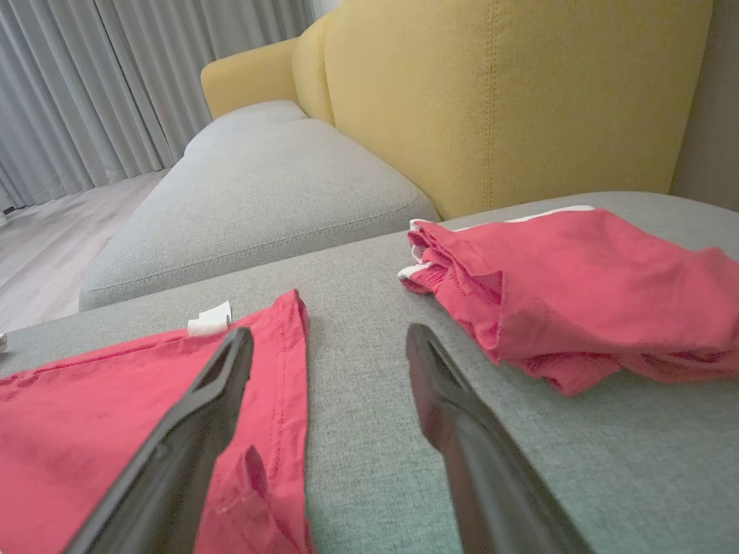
Measured from the camera, the yellow backrest at pixel (509, 99) sits behind the jersey at pixel (61, 415) by 28.5 cm.
Checking pixel (506, 162) against pixel (286, 28), the one with less depth is pixel (506, 162).
From the viewpoint of this photo, pixel (650, 221) is 33.1 cm away.
